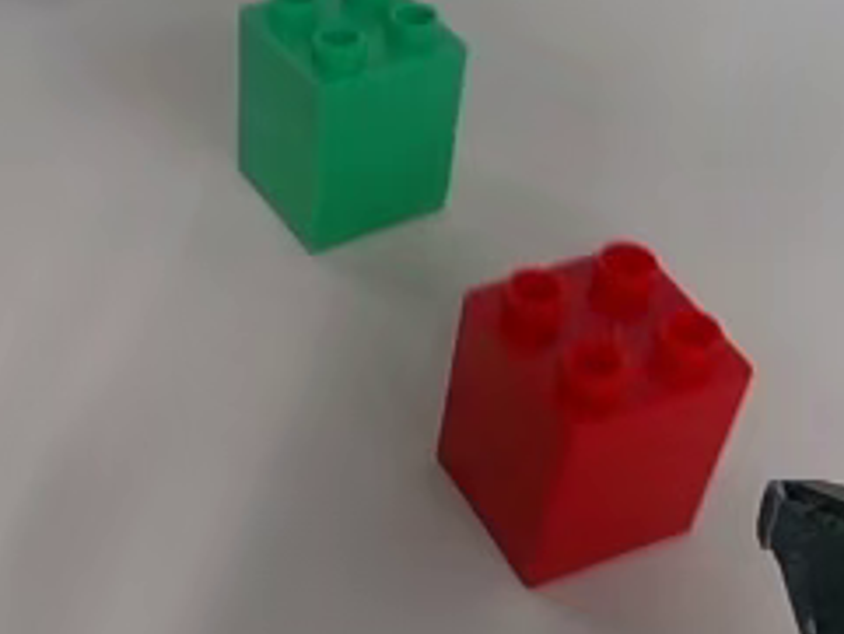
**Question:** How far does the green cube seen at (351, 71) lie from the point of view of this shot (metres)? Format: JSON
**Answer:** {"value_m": 0.240}

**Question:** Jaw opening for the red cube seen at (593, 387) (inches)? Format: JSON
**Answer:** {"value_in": 1.9}

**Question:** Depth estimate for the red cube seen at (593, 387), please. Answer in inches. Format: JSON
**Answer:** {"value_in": 7.3}

